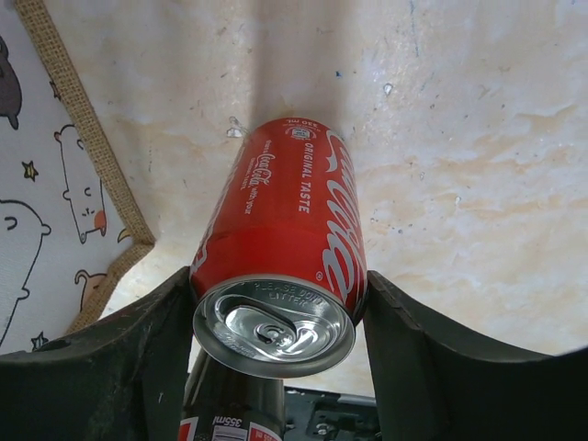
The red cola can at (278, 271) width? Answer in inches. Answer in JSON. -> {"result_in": 2.3}
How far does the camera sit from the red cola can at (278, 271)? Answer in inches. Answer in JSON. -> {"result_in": 4.1}
